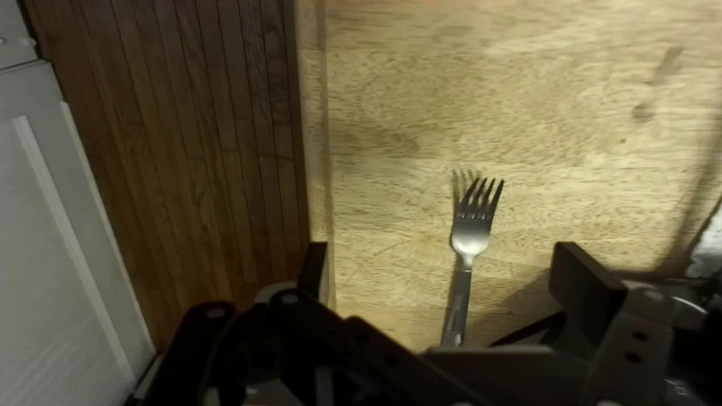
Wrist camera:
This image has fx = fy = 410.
| front-most of the point at 506,340, the point at 70,381 | the point at 506,340 |
| the point at 133,270 depth (from camera) | 1.56 meters |
| farther of the point at 201,127 and the point at 382,190 | the point at 201,127 |
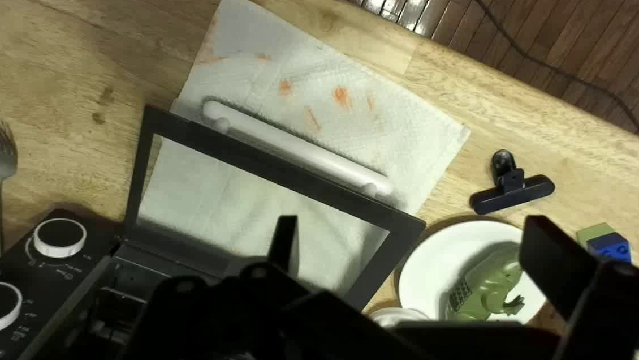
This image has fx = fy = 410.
| front-most of the point at 79,171, the point at 305,11 | the point at 305,11 |
| the point at 54,54 depth (from camera) | 0.41 meters |
| farther of the point at 436,93 and the point at 61,200 | the point at 61,200 |
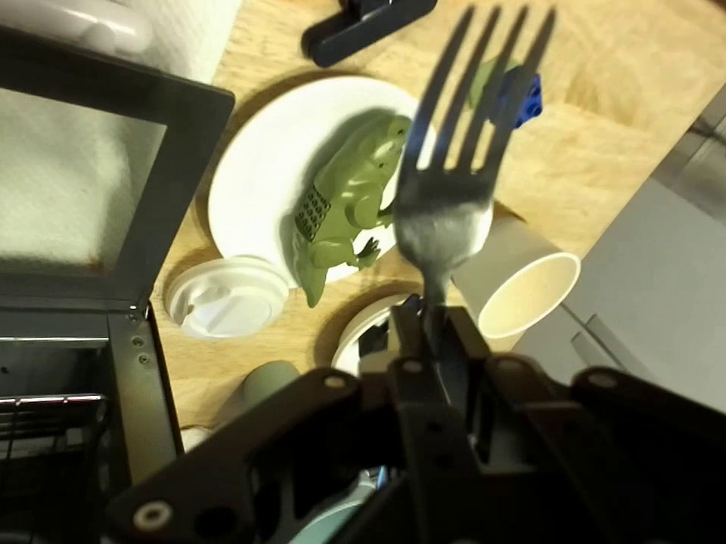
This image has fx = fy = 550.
| front-most of the point at 448,354, the point at 93,505 | the point at 448,354 |
| the point at 128,439 depth (from camera) | 0.31 meters |
| farther of the point at 708,29 and the point at 290,520 | the point at 708,29 |
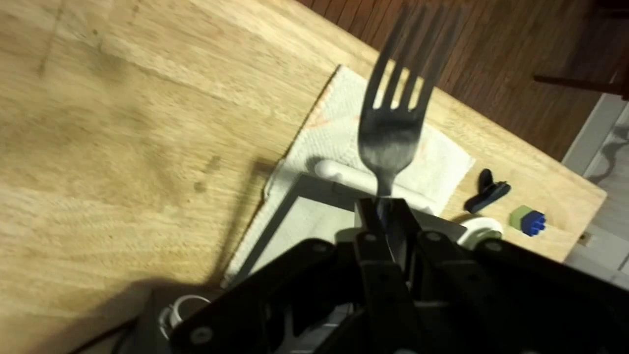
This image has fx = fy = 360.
| the point at 384,189 depth (from camera) | 0.18 meters |
| farther of the point at 153,54 and the point at 321,56 | the point at 321,56 |
